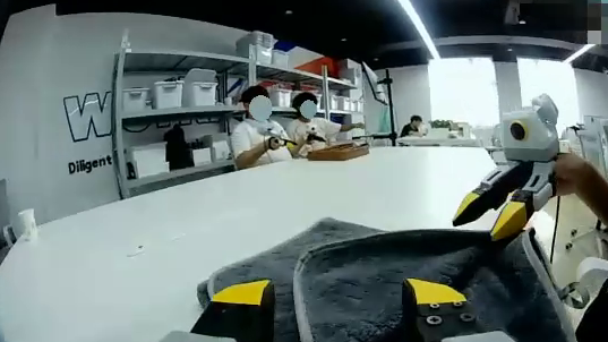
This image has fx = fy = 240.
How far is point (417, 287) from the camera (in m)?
0.09
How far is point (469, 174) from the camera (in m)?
0.74
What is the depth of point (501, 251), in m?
0.20
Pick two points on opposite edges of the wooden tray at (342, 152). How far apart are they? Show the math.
Physical size ≈ 35.6 cm
Endpoints: (310, 152), (368, 152)
Size in pixels = 368 - 310 = 58 px
